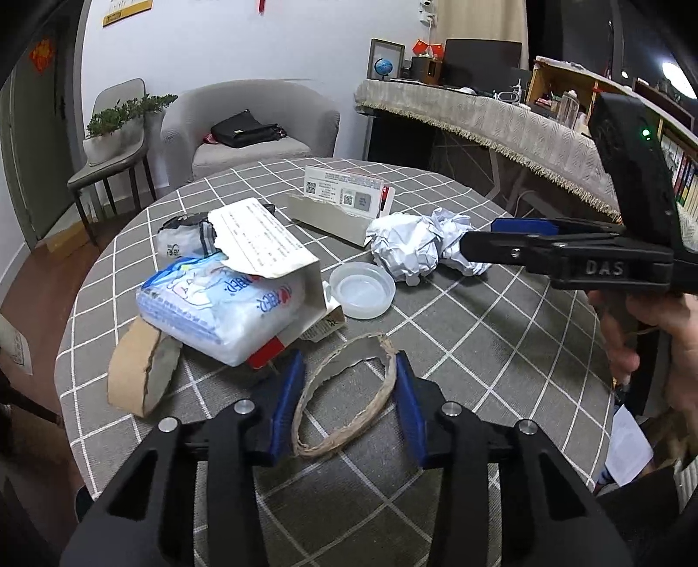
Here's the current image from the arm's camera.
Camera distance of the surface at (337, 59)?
Somewhere near 115.9 cm.
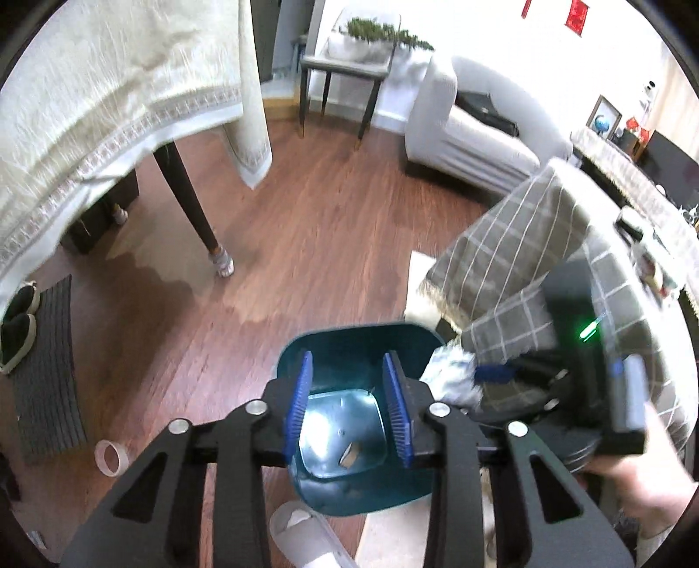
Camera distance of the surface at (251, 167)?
Somewhere near 41.6 cm.
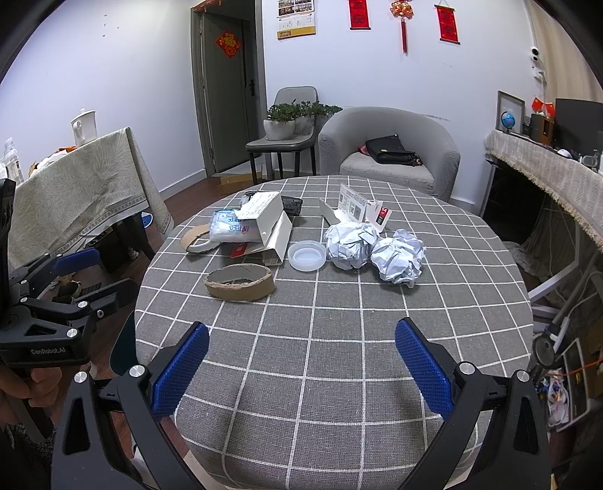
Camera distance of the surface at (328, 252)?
Somewhere near 22.8 cm.
